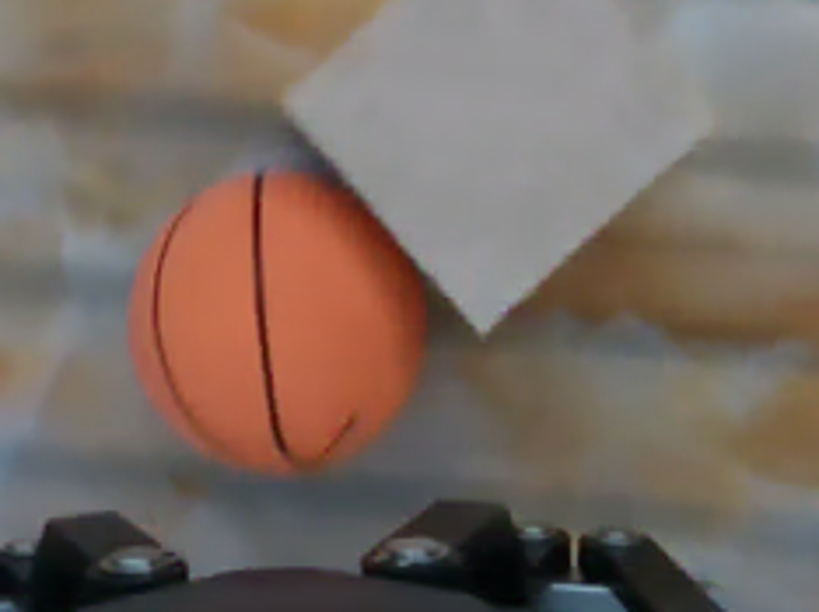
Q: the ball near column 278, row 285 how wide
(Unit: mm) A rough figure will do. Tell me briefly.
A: The ball near column 278, row 285 is roughly 58mm across.
